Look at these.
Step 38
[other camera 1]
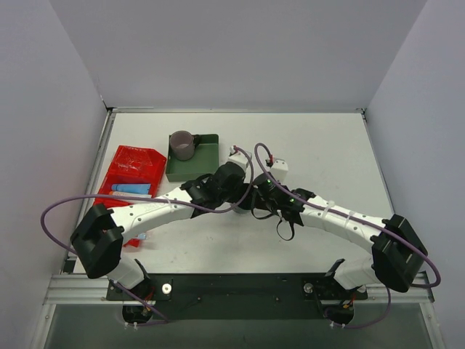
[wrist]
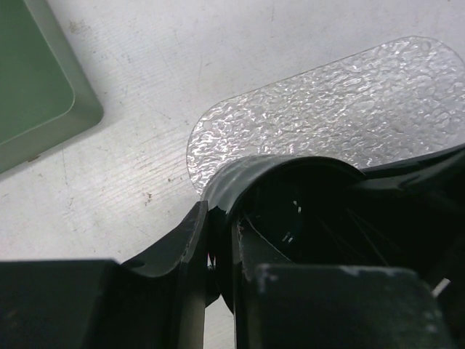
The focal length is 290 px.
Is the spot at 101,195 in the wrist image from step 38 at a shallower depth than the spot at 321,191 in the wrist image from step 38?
nope

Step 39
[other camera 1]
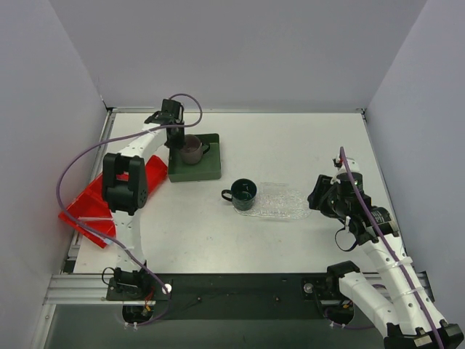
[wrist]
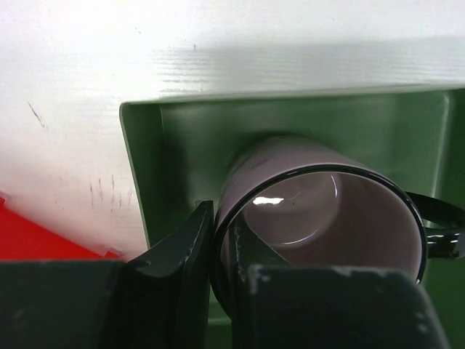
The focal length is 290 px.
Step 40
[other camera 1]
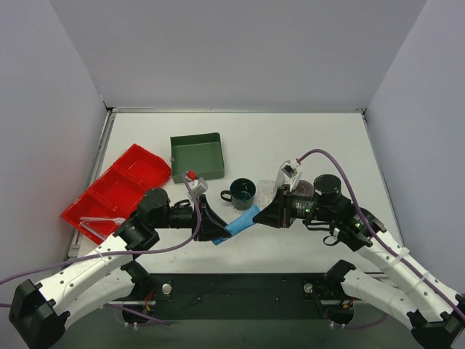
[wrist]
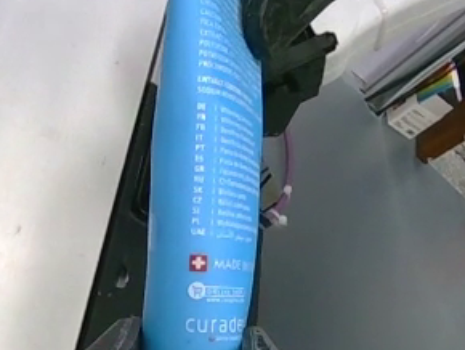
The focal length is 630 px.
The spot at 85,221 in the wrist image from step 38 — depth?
0.27 m

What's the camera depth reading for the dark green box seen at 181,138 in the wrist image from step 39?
0.19 m

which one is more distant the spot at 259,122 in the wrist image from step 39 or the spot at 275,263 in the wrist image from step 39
the spot at 259,122 in the wrist image from step 39

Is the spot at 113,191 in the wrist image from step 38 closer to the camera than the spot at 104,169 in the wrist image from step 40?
yep

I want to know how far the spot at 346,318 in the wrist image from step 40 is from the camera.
0.56 m

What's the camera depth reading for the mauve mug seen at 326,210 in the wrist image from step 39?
0.17 m

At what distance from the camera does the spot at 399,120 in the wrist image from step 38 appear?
0.28 m

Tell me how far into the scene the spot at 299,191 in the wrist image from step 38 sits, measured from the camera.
0.18 m

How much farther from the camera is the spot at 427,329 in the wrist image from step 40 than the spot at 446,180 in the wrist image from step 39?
0.45 m

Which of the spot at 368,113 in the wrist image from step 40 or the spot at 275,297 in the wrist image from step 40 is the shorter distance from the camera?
the spot at 275,297 in the wrist image from step 40

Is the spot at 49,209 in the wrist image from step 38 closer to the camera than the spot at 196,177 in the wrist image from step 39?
nope

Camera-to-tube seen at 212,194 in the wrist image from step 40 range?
0.13 m

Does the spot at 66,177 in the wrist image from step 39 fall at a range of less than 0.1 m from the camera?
nope

